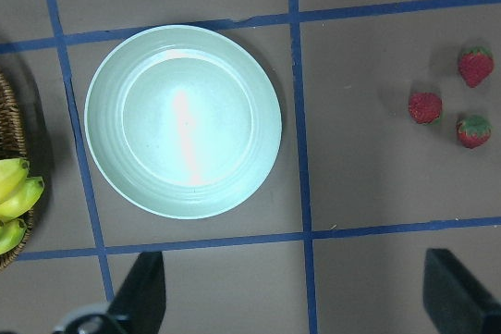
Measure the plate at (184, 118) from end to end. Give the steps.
Actual size ≈ 19.6 cm
Endpoints: (88, 90), (276, 153)
Apparent size = √((276 - 88)² + (153 - 90)²) = 198 px
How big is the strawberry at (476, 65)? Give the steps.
Actual size ≈ 3.2 cm
Endpoints: (463, 51), (486, 76)
Apparent size = √((486 - 463)² + (76 - 51)²) = 34 px
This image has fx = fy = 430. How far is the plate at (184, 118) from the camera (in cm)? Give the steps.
Distance from the camera = focal length × actual size / apparent size = 430 × 19.6 / 198 = 42.6 cm
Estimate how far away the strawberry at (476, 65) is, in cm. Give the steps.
Distance from the camera = focal length × actual size / apparent size = 430 × 3.2 / 34 = 40.5 cm
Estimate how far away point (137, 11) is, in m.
0.43
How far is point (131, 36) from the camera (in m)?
0.43
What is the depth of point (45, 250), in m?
0.50
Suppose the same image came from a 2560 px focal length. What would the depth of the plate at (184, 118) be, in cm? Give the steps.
Distance from the camera = focal length × actual size / apparent size = 2560 × 19.6 / 198 = 253.4 cm
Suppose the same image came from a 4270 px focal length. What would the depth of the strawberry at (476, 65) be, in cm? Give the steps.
Distance from the camera = focal length × actual size / apparent size = 4270 × 3.2 / 34 = 401.9 cm
